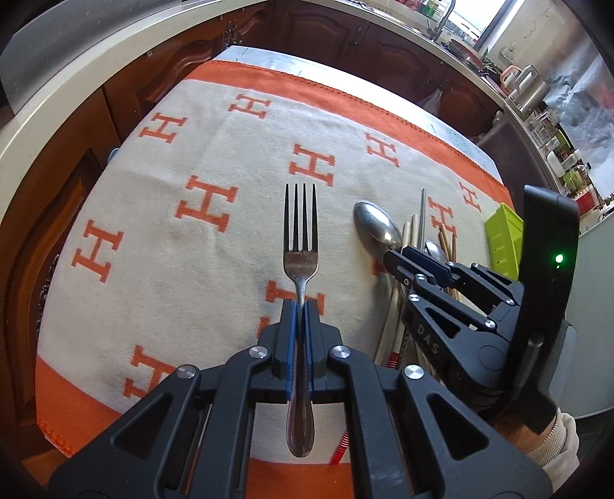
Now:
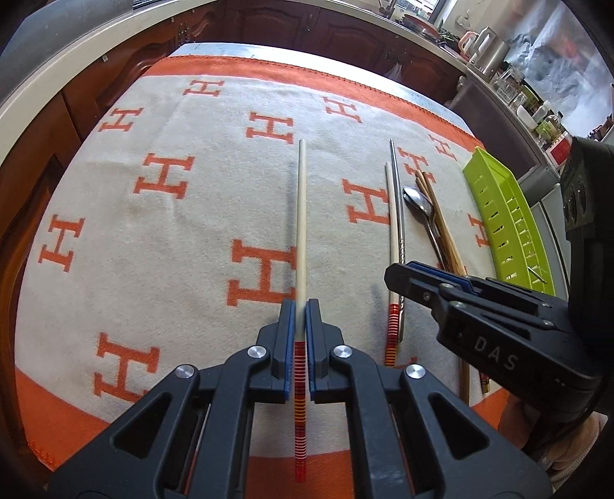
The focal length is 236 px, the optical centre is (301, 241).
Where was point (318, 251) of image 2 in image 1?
[341, 299]
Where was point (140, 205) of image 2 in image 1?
[181, 231]
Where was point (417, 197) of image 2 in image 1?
[436, 252]
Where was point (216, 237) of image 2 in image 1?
[253, 276]
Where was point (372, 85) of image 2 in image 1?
[413, 121]
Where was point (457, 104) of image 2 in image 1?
[490, 138]
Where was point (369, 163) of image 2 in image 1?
[399, 214]
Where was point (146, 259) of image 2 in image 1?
[186, 286]
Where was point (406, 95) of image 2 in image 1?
[444, 134]
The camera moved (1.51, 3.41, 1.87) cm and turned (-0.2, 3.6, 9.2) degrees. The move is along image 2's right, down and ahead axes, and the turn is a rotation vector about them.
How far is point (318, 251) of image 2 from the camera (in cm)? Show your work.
Match in image 1: (341, 299)
Lens distortion: small
Without the rotation = (341, 299) rotated by (0.2, -3.6, -9.2) degrees = (334, 292)
Shift in y = 292 - 251 = 41 px
Pixels from centre = 292 - 241 = 51 px
Depth = (focal length × move down - pixels from centre × move ahead) / shift = (236 × 3.41 - 51 × 1.87) / 41 = (804.76 - 95.37) / 41 = 709.39 / 41 = 17.3 cm
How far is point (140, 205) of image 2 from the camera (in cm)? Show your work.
Match in image 1: (181, 231)
Lens distortion: too large to triangulate
Depth ≈ 14.4 cm
